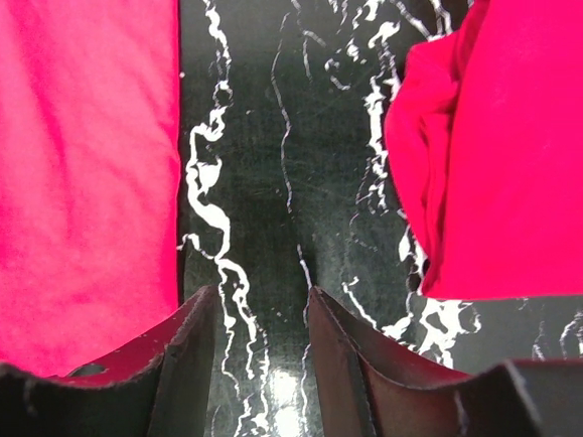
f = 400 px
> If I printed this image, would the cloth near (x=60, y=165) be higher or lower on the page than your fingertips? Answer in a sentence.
In the image, the cloth near (x=60, y=165) appears higher than the fingertips.
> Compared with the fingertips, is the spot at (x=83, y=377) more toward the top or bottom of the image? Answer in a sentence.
The spot at (x=83, y=377) is closer to the bottom edge than the fingertips.
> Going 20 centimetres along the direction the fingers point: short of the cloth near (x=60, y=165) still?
nope
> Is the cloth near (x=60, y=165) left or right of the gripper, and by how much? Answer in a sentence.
The TCP must translate sideways to align with the cloth near (x=60, y=165), by 12.7 centimetres to the left.
